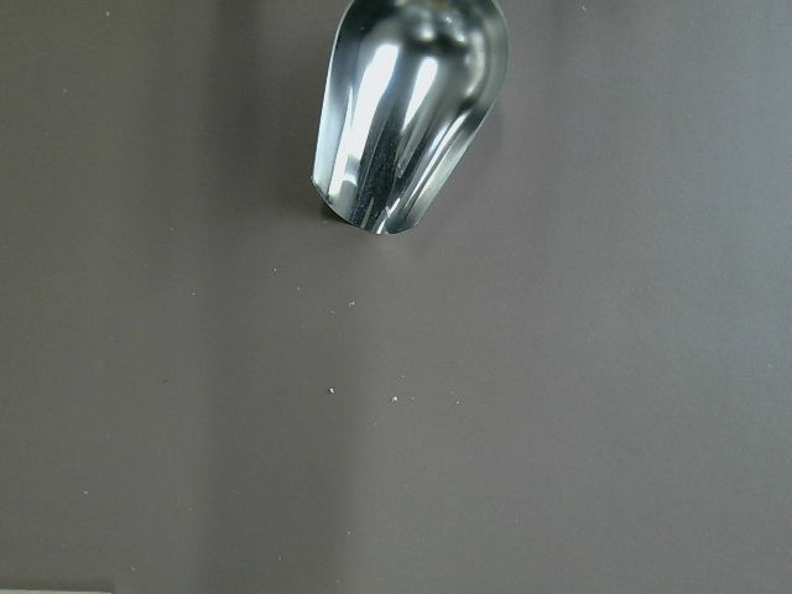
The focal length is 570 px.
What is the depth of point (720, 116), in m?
0.339
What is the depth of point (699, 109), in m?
0.340
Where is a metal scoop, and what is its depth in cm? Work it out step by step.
Position in the image: (416, 74)
Endpoints: (325, 99), (479, 124)
Size in pixels = √((479 − 325)² + (124 − 99)²) = 156 px
Physical size ≈ 8.8 cm
Depth = focal length × physical size ÷ size in pixels = 570 × 8.8 ÷ 156 = 32.2 cm
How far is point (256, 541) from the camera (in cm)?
35.6
